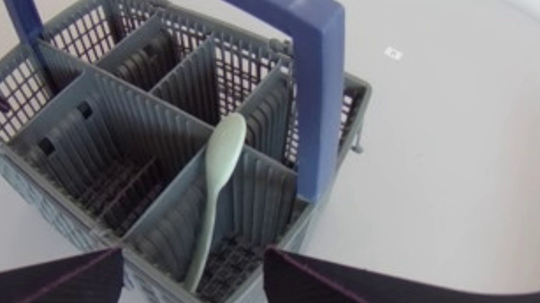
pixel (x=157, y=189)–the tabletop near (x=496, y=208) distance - 28.4 cm.
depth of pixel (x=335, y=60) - 12.1 cm.
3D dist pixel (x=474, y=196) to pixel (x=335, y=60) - 26.2 cm.
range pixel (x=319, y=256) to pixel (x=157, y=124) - 14.9 cm.
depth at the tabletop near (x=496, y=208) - 31.1 cm.
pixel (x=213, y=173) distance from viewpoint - 18.7 cm.
